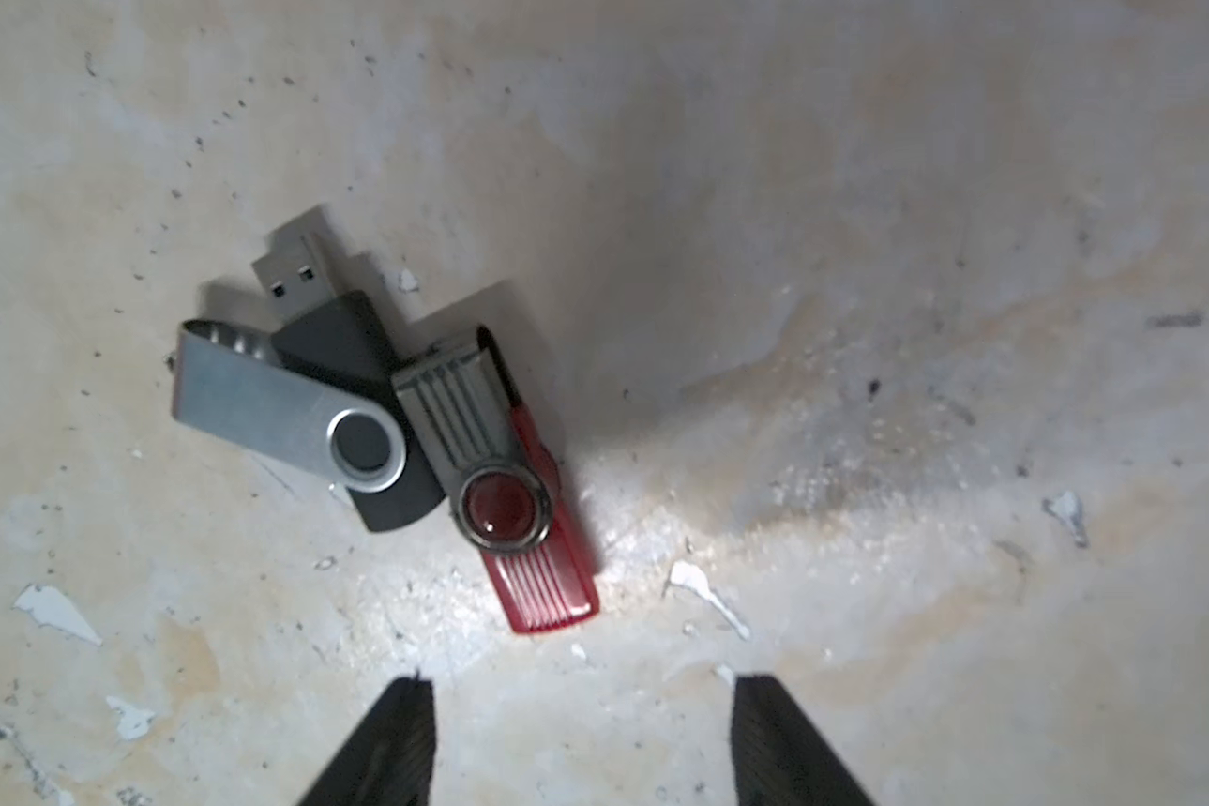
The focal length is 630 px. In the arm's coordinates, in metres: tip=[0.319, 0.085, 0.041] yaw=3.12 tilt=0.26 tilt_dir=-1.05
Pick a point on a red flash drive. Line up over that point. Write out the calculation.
Red flash drive: at (542, 575)
Where the gripper would land: (573, 608)
Error right in the image ≈ -0.006 m
Error up in the image ≈ 0.007 m
Image right, in the arm's axes = (cos(yaw), sin(yaw)) = (cos(3.12), sin(3.12)) = (-1.000, 0.022)
Image up, in the arm's axes = (-sin(yaw), cos(yaw)) = (-0.022, -1.000)
Move = error right × image right + error up × image up = -0.006 × (-1.000, 0.022) + 0.007 × (-0.022, -1.000) = (0.006, -0.007) m
Goal = tip + move = (0.319, 0.085) + (0.006, -0.007) = (0.325, 0.078) m
Distance to move = √(0.006² + (-0.007)²) = 0.009 m
Lined up to begin with (within 0.02 m)? 0.009 < 0.02, so yes
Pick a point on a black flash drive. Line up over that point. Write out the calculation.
Black flash drive: at (338, 347)
Where the gripper would land: (573, 608)
Error right in the image ≈ -0.043 m
Error up in the image ≈ 0.046 m
Image right, in the arm's axes = (cos(yaw), sin(yaw)) = (cos(3.12), sin(3.12)) = (-1.000, 0.022)
Image up, in the arm's axes = (-sin(yaw), cos(yaw)) = (-0.022, -1.000)
Move = error right × image right + error up × image up = -0.043 × (-1.000, 0.022) + 0.046 × (-0.022, -1.000) = (0.042, -0.047) m
Goal = tip + move = (0.319, 0.085) + (0.042, -0.047) = (0.361, 0.038) m
Distance to move = √(0.042² + (-0.047)²) = 0.063 m
Lined up to begin with (within 0.02 m)? 0.063 ≥ 0.02, so no
